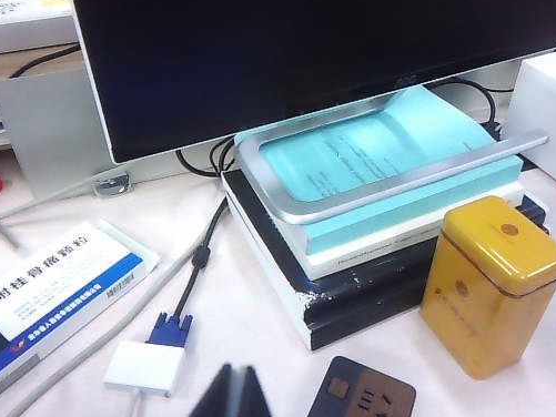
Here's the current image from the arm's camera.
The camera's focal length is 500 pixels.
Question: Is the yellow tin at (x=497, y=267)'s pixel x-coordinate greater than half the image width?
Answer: Yes

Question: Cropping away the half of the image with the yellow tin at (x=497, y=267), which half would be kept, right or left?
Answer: Left

